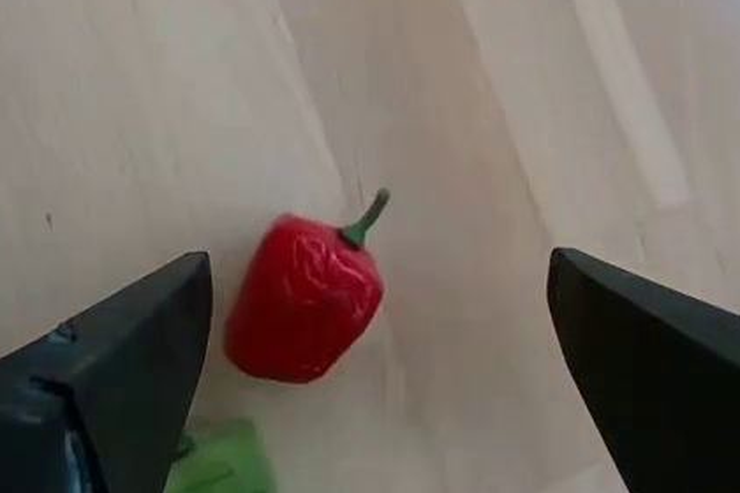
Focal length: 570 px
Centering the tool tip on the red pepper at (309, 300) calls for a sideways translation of 1.2 cm to the left.
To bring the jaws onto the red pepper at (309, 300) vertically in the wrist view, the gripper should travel 0.7 cm down.
